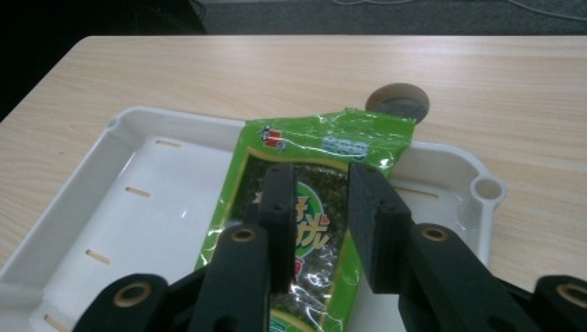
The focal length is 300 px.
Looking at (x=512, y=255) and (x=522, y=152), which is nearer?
(x=512, y=255)

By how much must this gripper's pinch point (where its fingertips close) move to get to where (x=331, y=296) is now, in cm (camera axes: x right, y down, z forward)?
(1.2, 6.4, 5.0)

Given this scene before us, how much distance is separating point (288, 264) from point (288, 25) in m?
1.367

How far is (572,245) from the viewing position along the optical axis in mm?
165

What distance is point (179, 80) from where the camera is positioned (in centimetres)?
35.2

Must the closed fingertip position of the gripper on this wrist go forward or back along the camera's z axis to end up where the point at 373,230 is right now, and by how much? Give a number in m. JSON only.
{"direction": "back", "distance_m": 0.037}

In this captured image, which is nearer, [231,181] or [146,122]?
[231,181]

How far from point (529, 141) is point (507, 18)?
1.037 m

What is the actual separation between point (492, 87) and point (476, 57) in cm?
3.4

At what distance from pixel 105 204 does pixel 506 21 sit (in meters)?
1.202

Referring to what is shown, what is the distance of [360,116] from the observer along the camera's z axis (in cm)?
18.6

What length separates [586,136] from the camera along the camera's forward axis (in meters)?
0.189

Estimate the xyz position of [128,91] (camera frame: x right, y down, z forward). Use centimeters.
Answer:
(-20.6, -9.3, 37.5)

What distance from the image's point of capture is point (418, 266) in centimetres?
6.5

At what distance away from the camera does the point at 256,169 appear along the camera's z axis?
203 mm

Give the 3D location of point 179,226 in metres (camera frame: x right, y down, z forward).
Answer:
(-0.094, 0.050, 0.248)

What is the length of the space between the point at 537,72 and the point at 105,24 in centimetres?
114.6

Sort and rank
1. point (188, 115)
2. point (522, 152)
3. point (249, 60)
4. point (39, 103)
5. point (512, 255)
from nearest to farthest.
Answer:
point (512, 255) → point (522, 152) → point (188, 115) → point (249, 60) → point (39, 103)

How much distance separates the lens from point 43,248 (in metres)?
0.251

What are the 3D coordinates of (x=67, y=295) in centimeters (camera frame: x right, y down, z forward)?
(-18.7, 10.7, 24.7)

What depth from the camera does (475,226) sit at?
160mm

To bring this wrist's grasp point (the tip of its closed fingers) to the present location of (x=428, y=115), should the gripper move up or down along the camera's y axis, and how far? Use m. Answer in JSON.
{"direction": "up", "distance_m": 0.045}

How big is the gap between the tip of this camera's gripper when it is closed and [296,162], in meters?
0.081

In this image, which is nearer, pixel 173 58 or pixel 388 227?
pixel 388 227

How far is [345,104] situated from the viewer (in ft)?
0.851

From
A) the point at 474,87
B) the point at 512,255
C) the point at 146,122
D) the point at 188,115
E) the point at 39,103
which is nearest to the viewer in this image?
the point at 512,255
